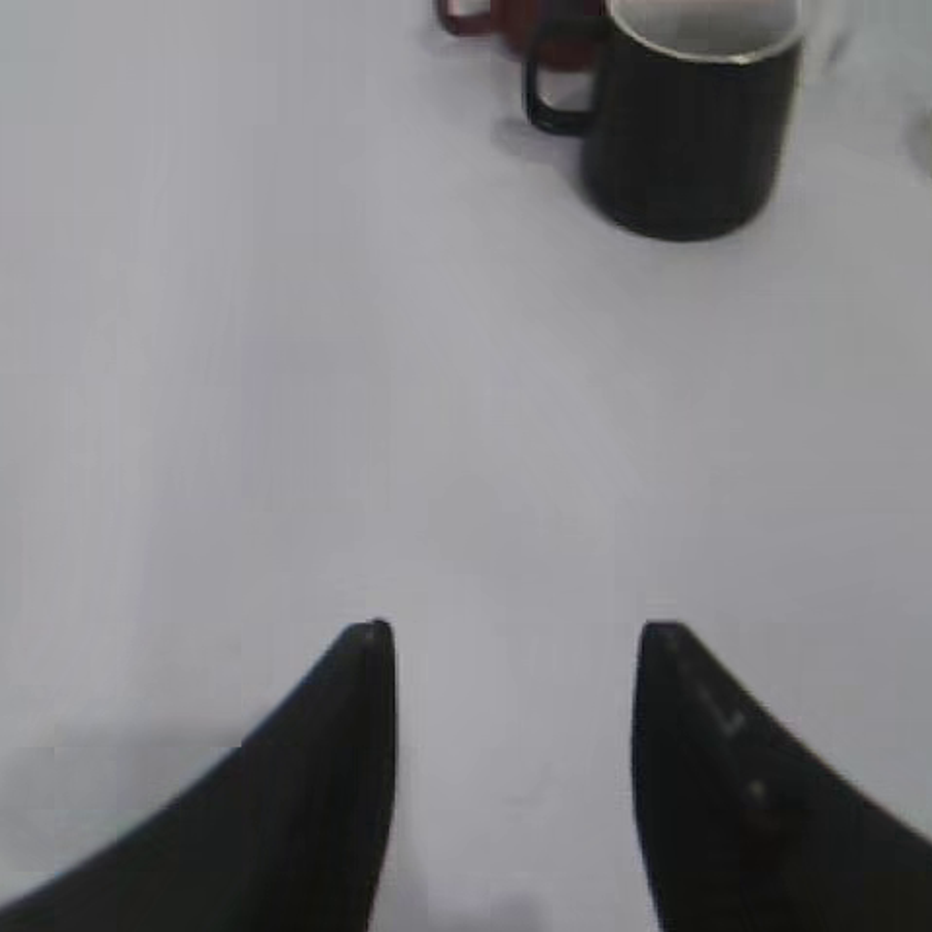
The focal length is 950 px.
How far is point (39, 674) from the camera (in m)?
0.297
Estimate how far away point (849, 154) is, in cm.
46.9
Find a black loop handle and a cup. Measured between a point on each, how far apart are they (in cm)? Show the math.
Black loop handle: pixel (557, 121), depth ≈ 43.6 cm
Cup: pixel (681, 127), depth ≈ 38.8 cm
Difference in the image plane ≈ 5.0 cm
Depth difference = 43.6 - 38.8 = 4.8 cm
Straight-line distance = √(difference in the image plane² + depth difference²) = √(5.0² + 4.8²) = 6.9 cm
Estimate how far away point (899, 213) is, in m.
0.441
